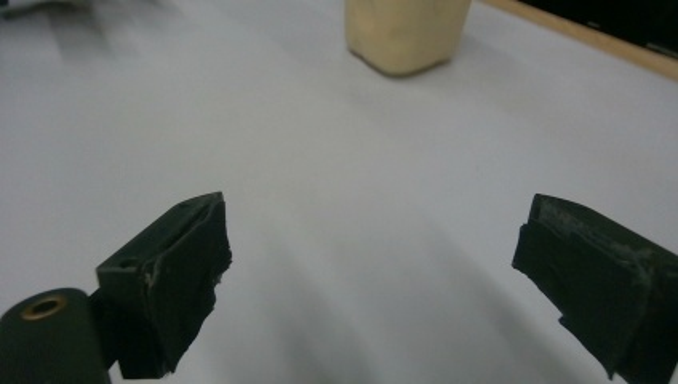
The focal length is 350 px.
Q1. How far does pixel (251, 88) lie from the point of view of this shot? Reply in plain English.
A1. From the viewpoint of this photo, pixel (251, 88) is 280 millimetres away.

Q2. Can you estimate how far pixel (251, 88) is from pixel (366, 288)? Reply in plain English.
A2. Pixel (366, 288) and pixel (251, 88) sit about 191 millimetres from each other.

Q3. For my depth test, please say which of pixel (194, 364) and pixel (211, 136) is the farther object. Reply in plain English.
A3. Checking pixel (194, 364) against pixel (211, 136), the farther from the camera turns out to be pixel (211, 136).

Q4. Tell me the distance from the camera to pixel (624, 32). Reply in plain English.
A4. The estimated depth of pixel (624, 32) from the camera is 1407 millimetres.

Q5. Need the farther of pixel (366, 288) and pixel (168, 116) from the camera. Reply in plain English.
A5. Given pixel (366, 288) and pixel (168, 116), the farther one from the lens is pixel (168, 116).

